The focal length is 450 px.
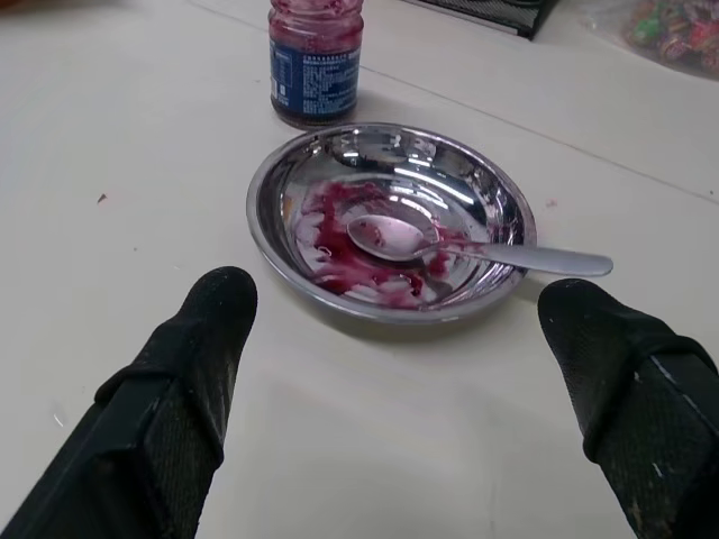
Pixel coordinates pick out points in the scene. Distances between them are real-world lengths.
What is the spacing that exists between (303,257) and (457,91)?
0.228m

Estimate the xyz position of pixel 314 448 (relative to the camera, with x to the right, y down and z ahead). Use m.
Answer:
(-0.015, 0.065, 0.158)

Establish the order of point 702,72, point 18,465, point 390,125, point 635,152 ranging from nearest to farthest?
point 18,465
point 390,125
point 635,152
point 702,72

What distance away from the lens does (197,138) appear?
0.916 ft

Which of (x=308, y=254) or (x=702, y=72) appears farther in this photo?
(x=702, y=72)

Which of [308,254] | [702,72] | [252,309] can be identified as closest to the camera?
[252,309]

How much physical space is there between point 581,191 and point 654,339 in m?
0.238

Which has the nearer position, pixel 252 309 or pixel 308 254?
pixel 252 309

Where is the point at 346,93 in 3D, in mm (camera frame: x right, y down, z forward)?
(-5, -114, 287)

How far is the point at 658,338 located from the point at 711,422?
0.016 m

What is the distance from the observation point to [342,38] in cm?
25.9

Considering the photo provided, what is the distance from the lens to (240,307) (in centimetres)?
9.5

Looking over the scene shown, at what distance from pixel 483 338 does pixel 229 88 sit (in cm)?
25.9

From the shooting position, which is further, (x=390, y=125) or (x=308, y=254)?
(x=390, y=125)

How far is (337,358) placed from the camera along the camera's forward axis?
18.2 cm

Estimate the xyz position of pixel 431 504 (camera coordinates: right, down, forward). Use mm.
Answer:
(26, 81, 148)

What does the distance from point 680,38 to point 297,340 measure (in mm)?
474

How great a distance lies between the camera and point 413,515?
0.478ft

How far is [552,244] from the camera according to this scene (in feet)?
0.793

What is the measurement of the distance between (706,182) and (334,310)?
11.00 inches

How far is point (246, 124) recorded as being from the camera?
295 mm

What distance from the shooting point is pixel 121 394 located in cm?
6.3

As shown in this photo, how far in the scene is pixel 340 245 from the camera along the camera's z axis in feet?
0.732
